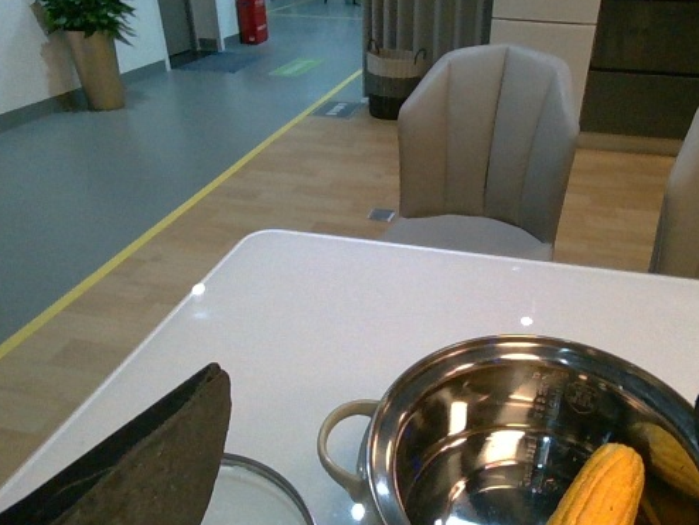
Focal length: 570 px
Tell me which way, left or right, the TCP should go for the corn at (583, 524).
It's right for the corn at (583, 524).

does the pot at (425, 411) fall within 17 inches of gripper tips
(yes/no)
Yes

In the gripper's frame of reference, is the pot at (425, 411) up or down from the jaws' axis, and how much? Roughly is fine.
Go 9 inches down.

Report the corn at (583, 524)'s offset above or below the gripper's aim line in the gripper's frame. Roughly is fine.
Go 9 inches down.

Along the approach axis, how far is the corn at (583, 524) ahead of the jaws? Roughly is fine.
Approximately 5 inches.

